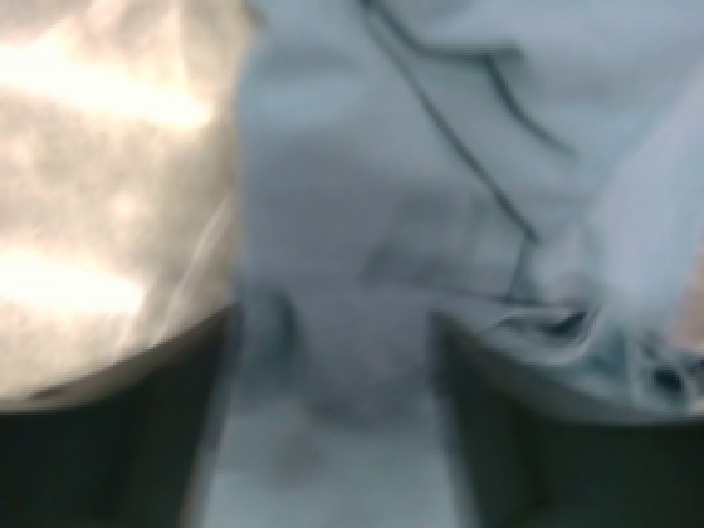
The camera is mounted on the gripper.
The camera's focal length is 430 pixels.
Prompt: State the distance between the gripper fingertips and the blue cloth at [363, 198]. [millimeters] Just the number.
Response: 49

